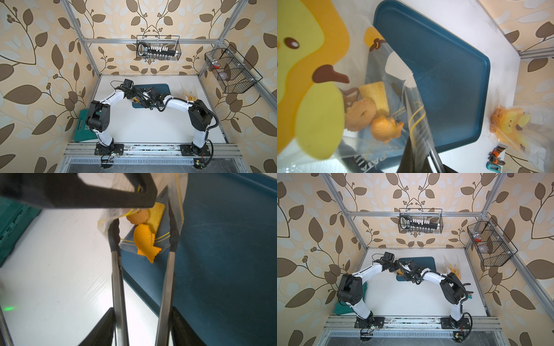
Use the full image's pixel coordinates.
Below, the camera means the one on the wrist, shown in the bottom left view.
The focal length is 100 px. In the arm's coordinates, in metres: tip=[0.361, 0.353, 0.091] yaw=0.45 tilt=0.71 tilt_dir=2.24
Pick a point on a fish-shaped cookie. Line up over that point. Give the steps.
Fish-shaped cookie: at (143, 240)
Spot straight below the gripper: (148, 299)
Gap right in the picture ≈ -0.005 m
Gap up in the picture ≈ 0.090 m
Picture right, in the arm's axes = (cos(yaw), sin(yaw)) = (cos(0.45), sin(0.45)) = (0.900, 0.435)
Picture up, in the arm's axes = (-sin(yaw), cos(yaw)) = (-0.435, 0.900)
Move = gap right × picture right + gap up × picture up = -0.005 × (0.900, 0.435) + 0.090 × (-0.435, 0.900) = (-0.044, 0.079) m
Target = tip + move = (0.361, 0.353) + (-0.044, 0.079) = (0.317, 0.432) m
Length of the move = √((-0.044)² + 0.079²) = 0.090 m
Lined up already (within 0.02 m)? 0.090 ≥ 0.02, so no
